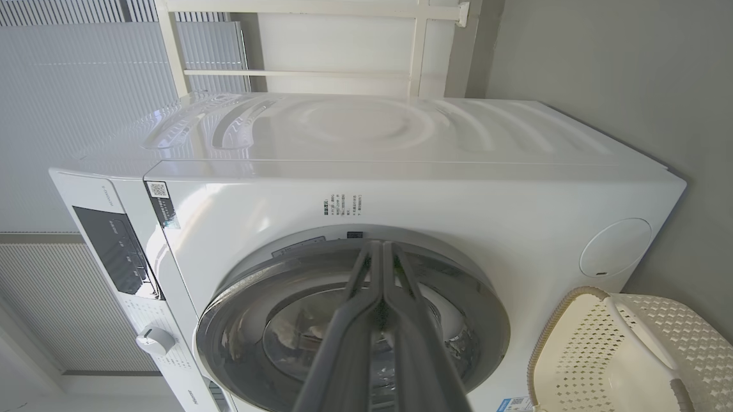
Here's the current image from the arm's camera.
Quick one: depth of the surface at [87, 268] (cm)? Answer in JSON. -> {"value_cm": 133.7}
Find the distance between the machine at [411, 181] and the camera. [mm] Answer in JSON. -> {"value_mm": 356}
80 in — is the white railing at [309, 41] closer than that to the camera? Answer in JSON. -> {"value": true}
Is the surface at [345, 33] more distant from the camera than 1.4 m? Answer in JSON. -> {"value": false}
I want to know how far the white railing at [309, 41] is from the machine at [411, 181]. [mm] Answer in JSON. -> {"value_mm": 816}
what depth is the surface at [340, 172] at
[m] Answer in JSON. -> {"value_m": 0.358}
